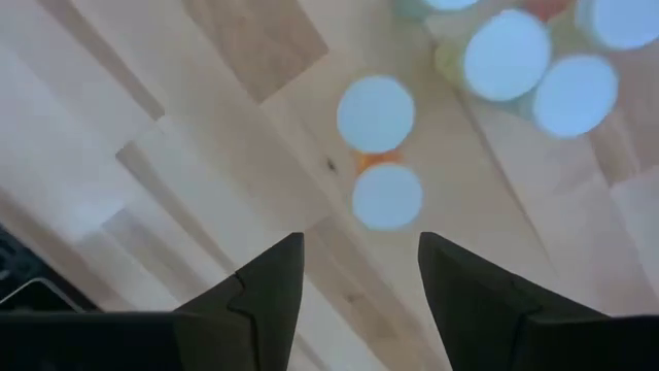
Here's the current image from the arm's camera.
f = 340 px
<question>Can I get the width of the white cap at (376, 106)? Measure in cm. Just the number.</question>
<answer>2.6</answer>
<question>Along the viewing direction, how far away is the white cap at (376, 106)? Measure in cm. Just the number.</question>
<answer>11.3</answer>
